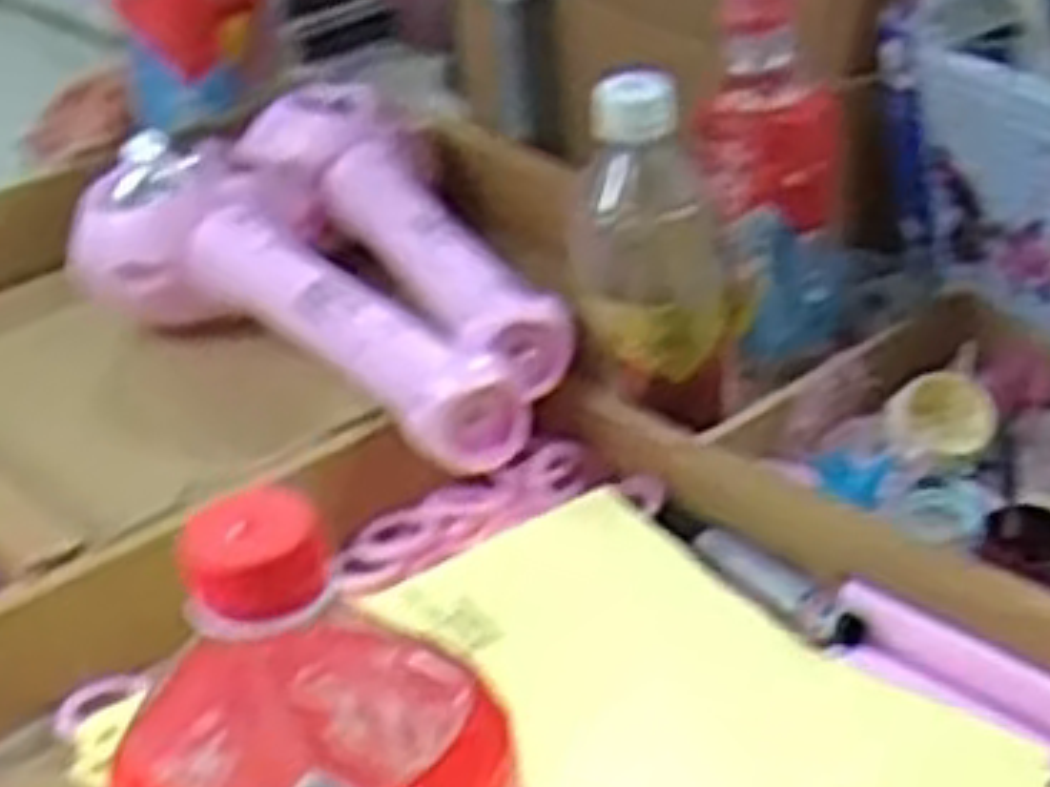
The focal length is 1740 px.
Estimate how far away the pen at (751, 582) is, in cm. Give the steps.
Opposite edges: (660, 511), (862, 643)
Physical size across the view ≈ 10.0 cm
Size in pixels = √((862 - 660)² + (643 - 511)²) = 241 px
Depth = focal length · physical size / size in pixels = 1740 · 10.0 / 241 = 72.2 cm
